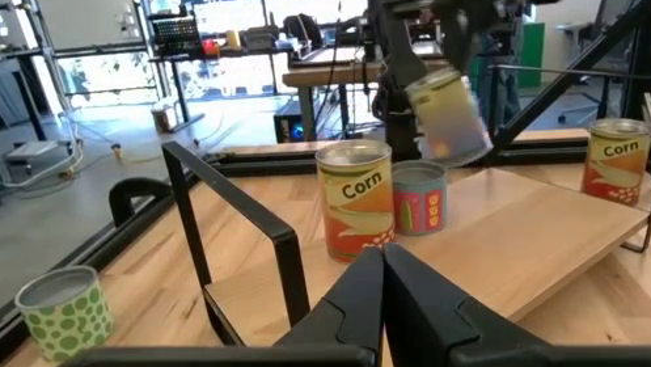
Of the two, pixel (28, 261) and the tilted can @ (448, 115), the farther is pixel (28, 261).
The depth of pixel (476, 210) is 0.46 metres.
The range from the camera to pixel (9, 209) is 2.92 metres.
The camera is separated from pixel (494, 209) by 0.46 metres.
